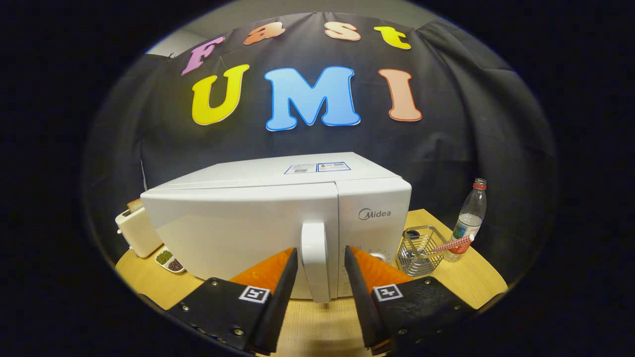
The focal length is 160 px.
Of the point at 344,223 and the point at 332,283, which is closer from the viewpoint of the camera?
the point at 344,223

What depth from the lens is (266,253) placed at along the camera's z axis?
0.149 meters

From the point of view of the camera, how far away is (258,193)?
133 mm

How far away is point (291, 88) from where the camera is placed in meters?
0.494

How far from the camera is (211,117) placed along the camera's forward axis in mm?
500

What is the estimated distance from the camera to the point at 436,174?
55.3 centimetres

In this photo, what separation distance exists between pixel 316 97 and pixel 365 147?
276mm

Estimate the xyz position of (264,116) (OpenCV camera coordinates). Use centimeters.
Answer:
(-21.1, -29.0, 52.2)

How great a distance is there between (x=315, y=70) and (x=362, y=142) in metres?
0.378

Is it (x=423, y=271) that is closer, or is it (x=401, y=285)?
(x=401, y=285)

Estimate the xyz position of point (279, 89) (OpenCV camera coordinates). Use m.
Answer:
(-0.160, -0.411, 0.491)

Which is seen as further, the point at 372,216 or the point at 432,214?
the point at 432,214

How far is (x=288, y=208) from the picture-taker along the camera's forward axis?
131mm

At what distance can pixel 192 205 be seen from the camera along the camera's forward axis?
0.433 feet

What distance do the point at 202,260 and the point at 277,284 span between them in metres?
0.176

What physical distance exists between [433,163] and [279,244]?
0.656 metres

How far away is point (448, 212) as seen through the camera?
0.599 m

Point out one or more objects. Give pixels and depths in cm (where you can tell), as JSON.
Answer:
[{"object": "wire basket", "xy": [419, 250]}, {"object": "cream toaster", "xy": [135, 232]}, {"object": "vertical door handle", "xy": [315, 260], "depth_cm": 11.9}, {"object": "plastic bottle", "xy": [469, 220]}, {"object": "small divided dish", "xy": [169, 261]}, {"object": "white microwave", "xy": [278, 218], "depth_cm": 13.4}]
